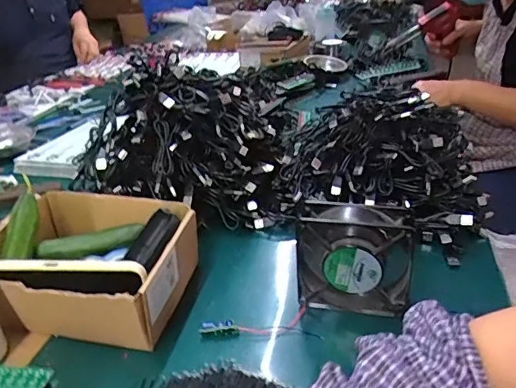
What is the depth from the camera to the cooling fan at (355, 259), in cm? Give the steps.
Edge pixels: (296, 259), (412, 259)
True size parallel to the image plane ≈ 12.8 cm
Apparent size = 412 - 296 = 116 px
Focal length ≈ 480 px
Distance = focal length · true size / apparent size = 480 · 12.8 / 116 = 53.0 cm
